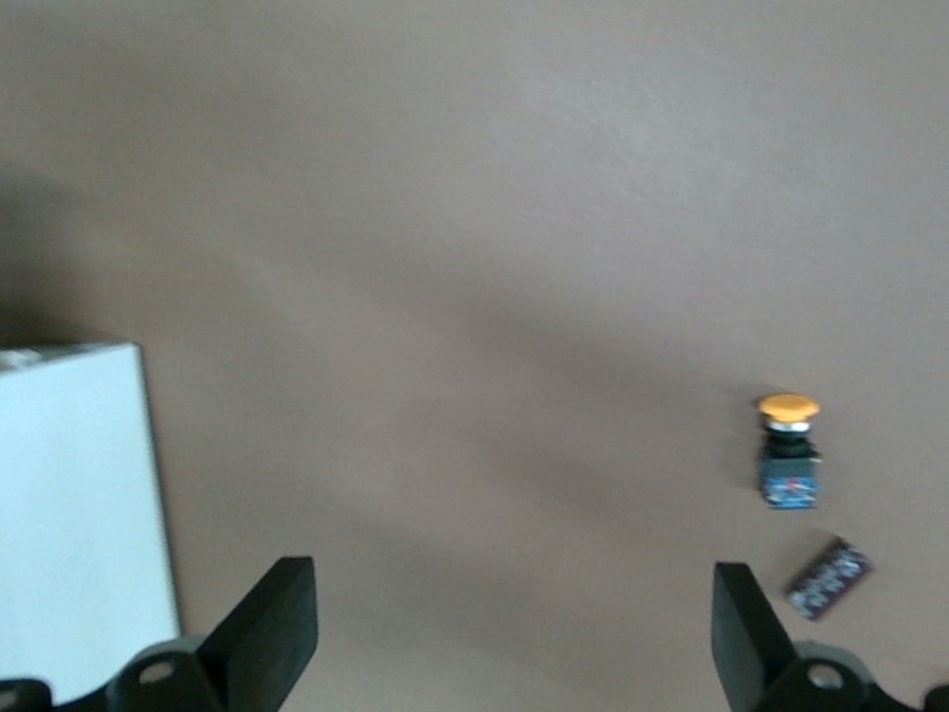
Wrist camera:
Straight-line range from the fingertips to the component near x=825, y=576: 17 in.
Straight-line range from the fingertips to the button near x=790, y=455: 15 in.
